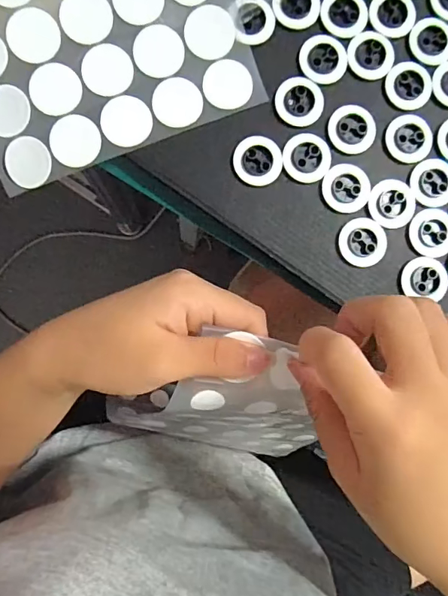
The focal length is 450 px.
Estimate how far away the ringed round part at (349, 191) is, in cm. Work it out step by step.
Opposite edges: (321, 187), (371, 187)
Real size ≈ 2.9 cm
Size in pixels = 371 - 321 = 50 px
Depth = focal length × real size / size in pixels = 450 × 2.9 / 50 = 26.1 cm
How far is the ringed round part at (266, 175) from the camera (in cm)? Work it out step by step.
Opposite edges: (257, 135), (257, 187)
Real size ≈ 3.0 cm
Size in pixels = 187 - 135 = 52 px
Depth = focal length × real size / size in pixels = 450 × 3.0 / 52 = 26.0 cm
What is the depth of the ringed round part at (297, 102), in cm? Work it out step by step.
Opposite edges: (299, 76), (299, 127)
Real size ≈ 3.0 cm
Size in pixels = 127 - 76 = 51 px
Depth = focal length × real size / size in pixels = 450 × 3.0 / 51 = 26.5 cm
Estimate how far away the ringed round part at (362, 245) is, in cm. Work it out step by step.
Opposite edges: (362, 217), (362, 268)
Real size ≈ 3.0 cm
Size in pixels = 268 - 217 = 51 px
Depth = focal length × real size / size in pixels = 450 × 3.0 / 51 = 26.5 cm
